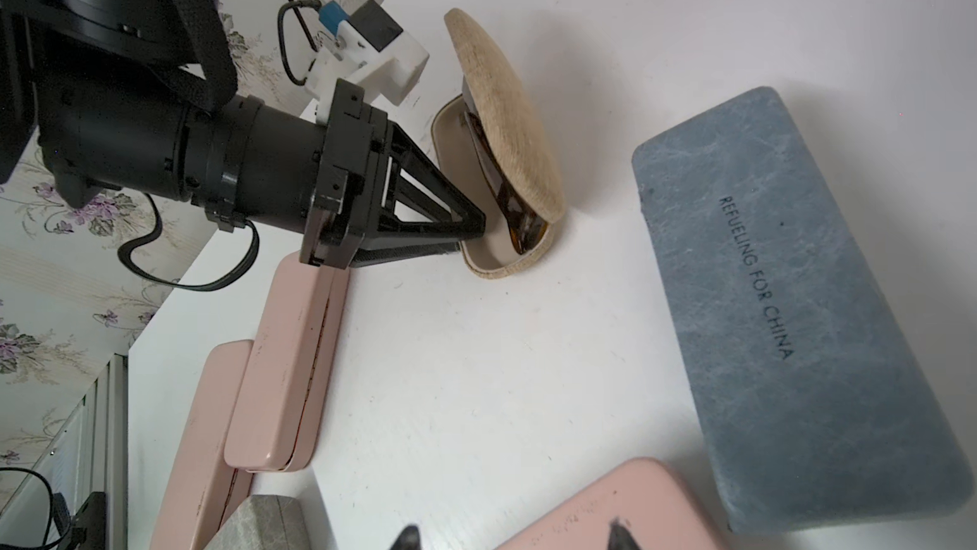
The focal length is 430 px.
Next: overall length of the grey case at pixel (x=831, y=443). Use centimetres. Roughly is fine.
Approximately 16 centimetres
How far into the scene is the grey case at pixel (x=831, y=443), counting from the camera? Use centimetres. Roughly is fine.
Approximately 13 centimetres
